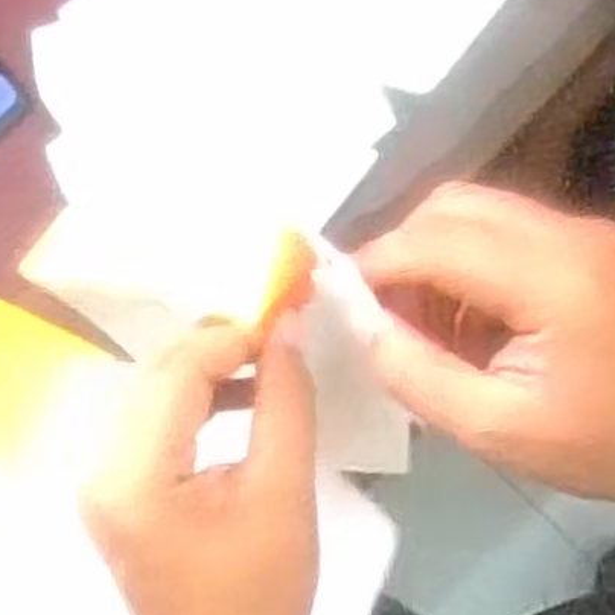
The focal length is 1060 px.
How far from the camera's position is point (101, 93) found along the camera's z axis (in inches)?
28.13

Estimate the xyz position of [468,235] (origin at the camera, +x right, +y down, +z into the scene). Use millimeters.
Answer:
(49, -22, 330)

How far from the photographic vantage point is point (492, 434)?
0.333 metres

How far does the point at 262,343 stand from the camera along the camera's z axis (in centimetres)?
36.0

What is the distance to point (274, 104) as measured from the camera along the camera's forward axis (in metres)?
0.680

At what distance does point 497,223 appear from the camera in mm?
330

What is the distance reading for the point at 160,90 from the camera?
70.7 centimetres

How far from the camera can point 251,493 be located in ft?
1.127

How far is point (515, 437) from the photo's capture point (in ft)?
1.088

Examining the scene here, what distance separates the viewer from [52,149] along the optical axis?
0.711 m

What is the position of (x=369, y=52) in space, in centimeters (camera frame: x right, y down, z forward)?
(3.8, -16.0, 67.1)

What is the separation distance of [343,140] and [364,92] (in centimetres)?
3.4

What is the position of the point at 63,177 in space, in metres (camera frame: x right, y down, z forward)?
(-0.163, -0.087, 0.703)
